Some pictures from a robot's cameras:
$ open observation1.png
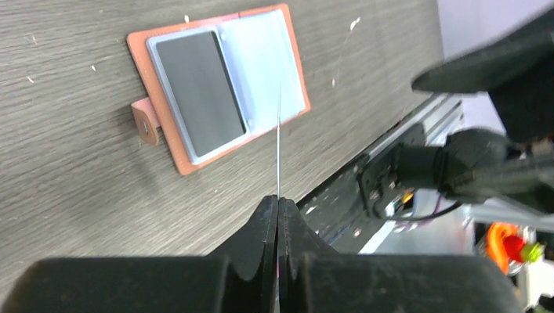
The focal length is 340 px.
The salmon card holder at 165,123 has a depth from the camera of 243 mm.
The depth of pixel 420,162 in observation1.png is 445 mm.
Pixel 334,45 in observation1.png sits 388 mm from the camera.
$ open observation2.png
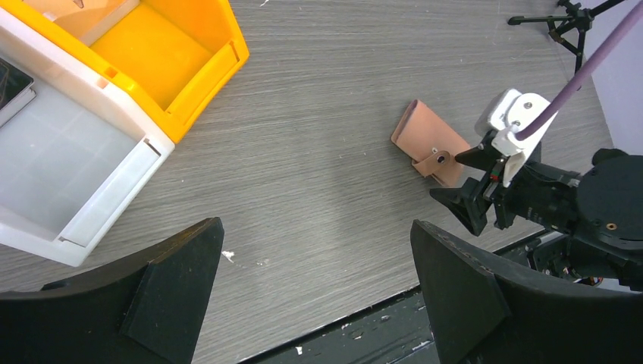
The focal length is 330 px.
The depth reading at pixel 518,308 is 69 mm.
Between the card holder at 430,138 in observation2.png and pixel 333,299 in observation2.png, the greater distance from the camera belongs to the card holder at 430,138 in observation2.png.
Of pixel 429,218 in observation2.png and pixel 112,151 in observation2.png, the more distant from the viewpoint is pixel 429,218 in observation2.png.
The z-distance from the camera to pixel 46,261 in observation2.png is 258 mm.
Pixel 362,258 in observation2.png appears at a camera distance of 378 mm.
